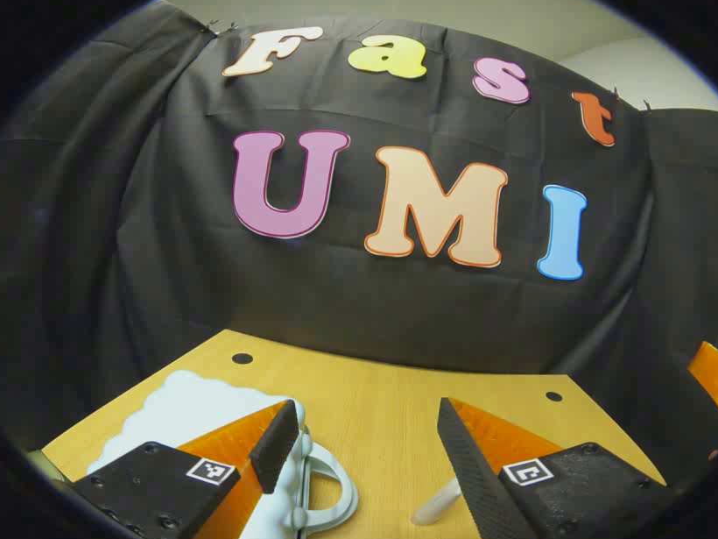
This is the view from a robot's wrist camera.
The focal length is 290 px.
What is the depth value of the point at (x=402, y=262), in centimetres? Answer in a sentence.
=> The depth of the point at (x=402, y=262) is 63.7 cm.
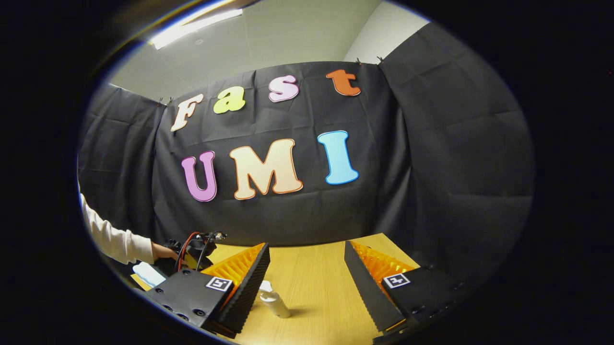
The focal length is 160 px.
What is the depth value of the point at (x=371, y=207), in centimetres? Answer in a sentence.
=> The depth of the point at (x=371, y=207) is 80.1 cm.
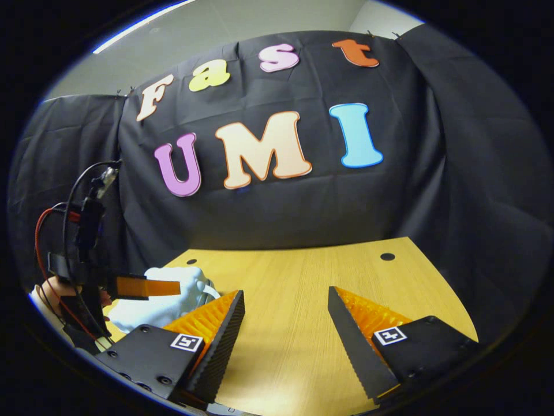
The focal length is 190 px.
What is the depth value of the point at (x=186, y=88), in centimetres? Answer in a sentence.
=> The depth of the point at (x=186, y=88) is 75.7 cm.
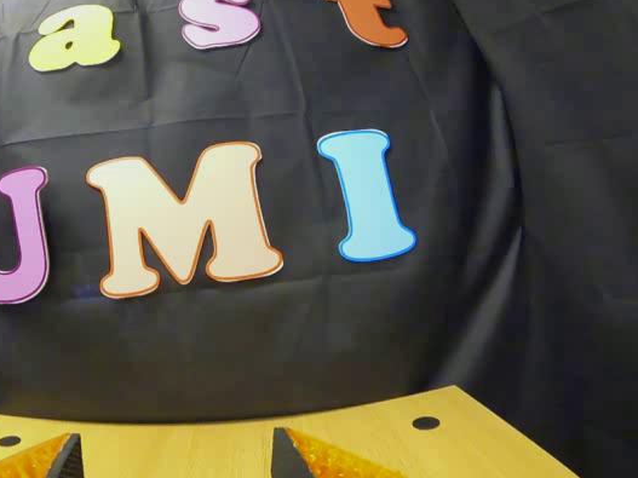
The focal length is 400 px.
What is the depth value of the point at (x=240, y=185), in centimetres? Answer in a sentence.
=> The depth of the point at (x=240, y=185) is 79.3 cm.
